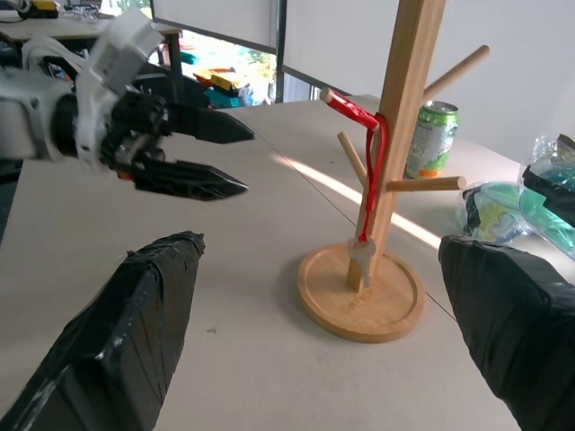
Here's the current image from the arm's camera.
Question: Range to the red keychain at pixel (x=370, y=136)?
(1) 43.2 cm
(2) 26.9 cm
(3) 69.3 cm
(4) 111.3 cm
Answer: (2) 26.9 cm

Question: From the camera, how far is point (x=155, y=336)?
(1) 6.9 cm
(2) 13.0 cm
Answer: (1) 6.9 cm

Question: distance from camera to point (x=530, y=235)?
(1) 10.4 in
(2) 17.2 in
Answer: (2) 17.2 in

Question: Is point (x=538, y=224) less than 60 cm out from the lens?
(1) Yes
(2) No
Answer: (1) Yes

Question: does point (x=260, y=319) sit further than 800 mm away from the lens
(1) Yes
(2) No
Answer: (2) No

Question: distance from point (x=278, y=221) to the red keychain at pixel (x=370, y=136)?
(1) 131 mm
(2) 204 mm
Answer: (2) 204 mm

